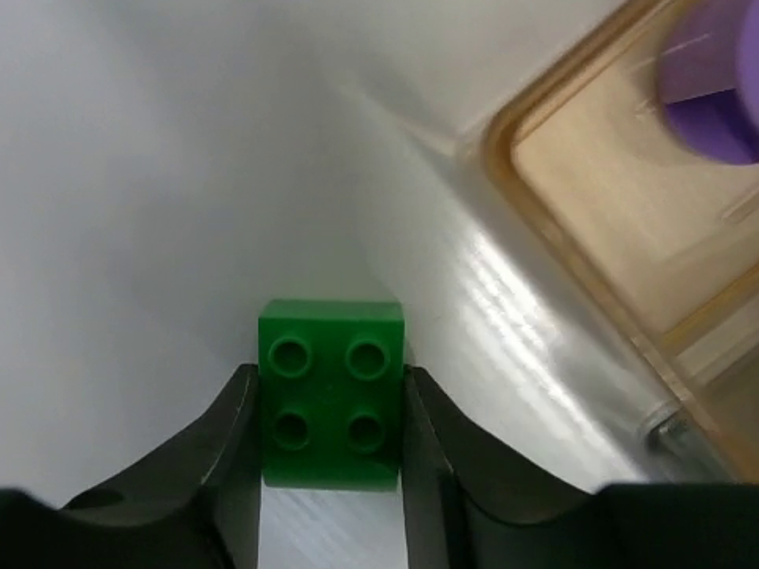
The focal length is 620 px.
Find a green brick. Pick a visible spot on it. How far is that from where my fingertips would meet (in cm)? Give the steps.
Where the fingertips would meet: at (333, 378), depth: about 14.9 cm
Green brick: at (331, 355), depth: about 13.4 cm
Forward = object depth - fingertip depth = 13.4 - 14.9 = -1.5 cm
Right of the fingertips: about 0.0 cm
Down from the fingertips: about -0.7 cm
Total distance = sqrt(forward^2 + right^2 + down^2) = sqrt((-1.5)^2 + 0.0^2 + (-0.7)^2) = 1.7 cm
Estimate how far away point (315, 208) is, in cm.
14.6
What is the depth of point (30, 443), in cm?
16.1
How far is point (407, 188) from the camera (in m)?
0.144
